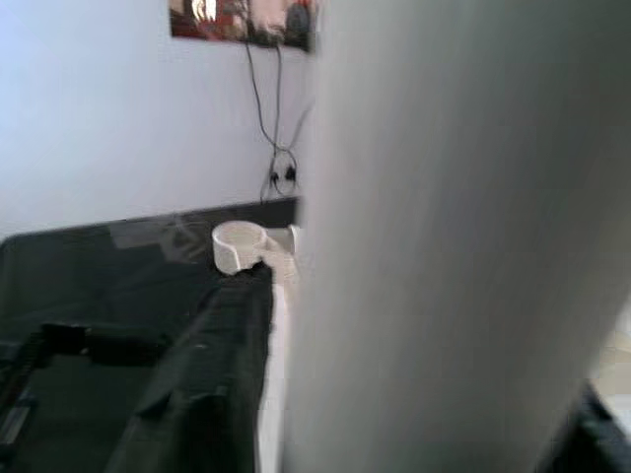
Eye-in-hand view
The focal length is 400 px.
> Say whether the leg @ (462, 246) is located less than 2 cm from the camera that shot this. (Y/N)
N.
